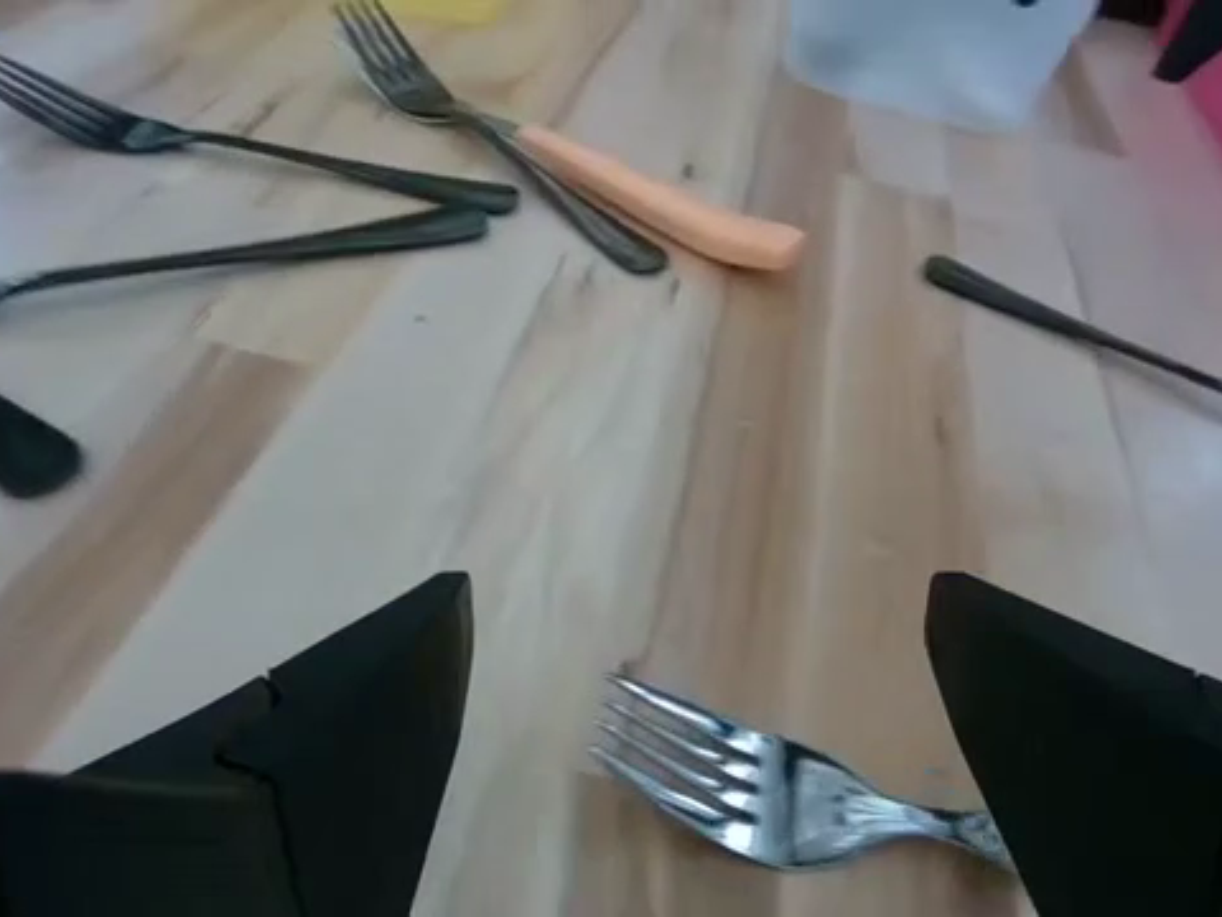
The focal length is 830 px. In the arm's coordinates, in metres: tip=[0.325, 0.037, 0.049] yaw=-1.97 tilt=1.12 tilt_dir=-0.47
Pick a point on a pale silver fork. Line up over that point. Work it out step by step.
Pale silver fork: pixel (759, 783)
Going straight down, the gripper lands at: (640, 785)
Gap right in the picture ~ 0.021 m
Gap up in the picture ~ 0.001 m
Picture right, in the arm's axes = (cos(yaw), sin(yaw)) = (cos(-1.97), sin(-1.97)) = (-0.389, -0.921)
Picture up, in the arm's axes = (-sin(yaw), cos(yaw)) = (0.921, -0.389)
Move = gap right * picture right + gap up * picture up = 0.021 * (-0.389, -0.921) + 0.001 * (0.921, -0.389) = (-0.007, -0.020) m
New position = tip + move = (0.325, 0.037) + (-0.007, -0.020) = (0.318, 0.017) m
Distance to move = sqrt((-0.007)**2 + (-0.020)**2) = 0.021 m
Lined up already (within 0.02 m)? 0.021 >= 0.02, so no
